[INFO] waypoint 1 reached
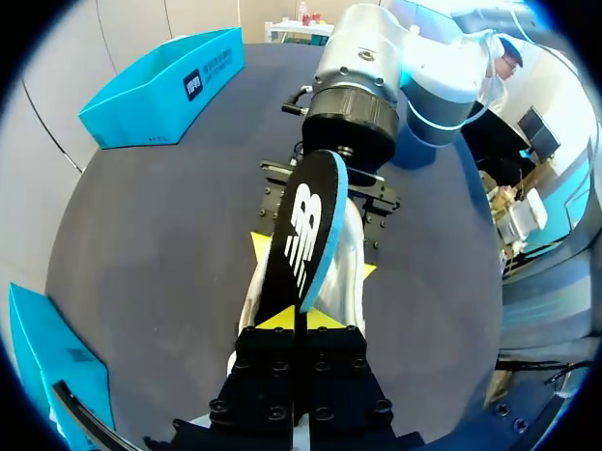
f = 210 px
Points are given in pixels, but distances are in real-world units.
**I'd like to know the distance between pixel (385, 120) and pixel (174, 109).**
~35 centimetres.

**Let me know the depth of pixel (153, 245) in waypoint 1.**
~23 centimetres.

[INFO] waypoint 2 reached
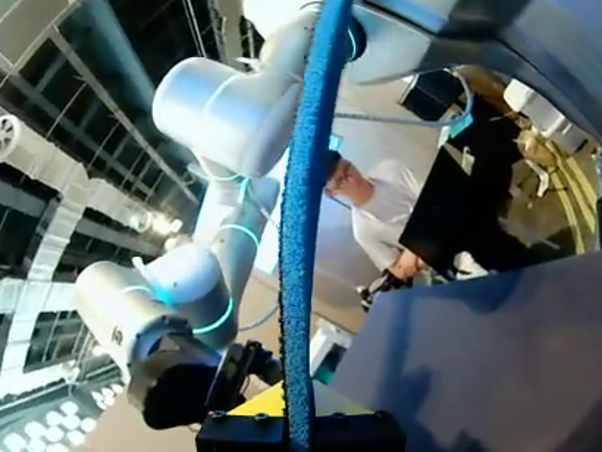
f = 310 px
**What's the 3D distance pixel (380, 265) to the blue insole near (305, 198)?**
~145 centimetres.

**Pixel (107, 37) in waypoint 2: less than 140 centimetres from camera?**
No.

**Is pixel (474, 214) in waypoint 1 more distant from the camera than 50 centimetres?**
No.

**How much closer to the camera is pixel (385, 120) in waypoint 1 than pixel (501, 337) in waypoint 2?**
22 centimetres.

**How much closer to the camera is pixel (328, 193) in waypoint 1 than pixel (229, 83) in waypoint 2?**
25 centimetres.

